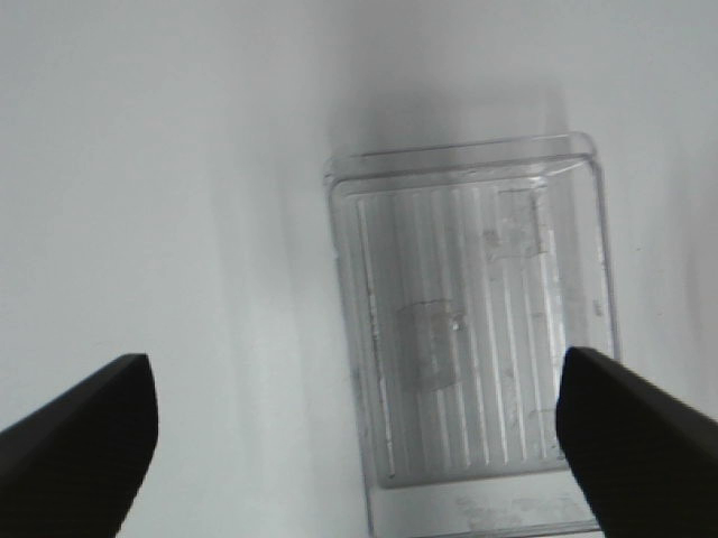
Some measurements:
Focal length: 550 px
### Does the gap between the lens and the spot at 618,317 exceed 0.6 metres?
no

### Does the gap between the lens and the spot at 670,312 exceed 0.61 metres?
no

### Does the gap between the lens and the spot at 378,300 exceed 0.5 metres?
no

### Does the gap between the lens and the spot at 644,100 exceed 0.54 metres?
no

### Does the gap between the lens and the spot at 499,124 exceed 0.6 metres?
no

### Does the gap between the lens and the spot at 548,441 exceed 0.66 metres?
no

